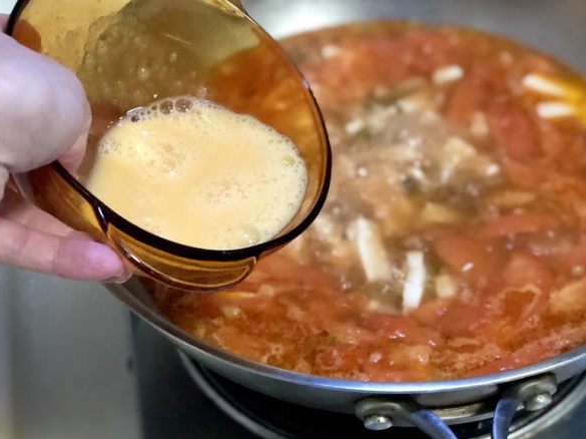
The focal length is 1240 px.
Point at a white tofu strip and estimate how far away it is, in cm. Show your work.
Position in the image: (370, 250)
Opposite edges: (358, 217), (383, 280)
Apparent span = √((383 - 358)² + (280 - 217)²) = 68 px
Actual span ≈ 3.0 cm
Depth = focal length × actual span / apparent span = 1240 × 3.0 / 68 = 54.7 cm
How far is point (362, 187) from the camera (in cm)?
58.3
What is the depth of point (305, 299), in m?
0.53
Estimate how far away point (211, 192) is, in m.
0.45
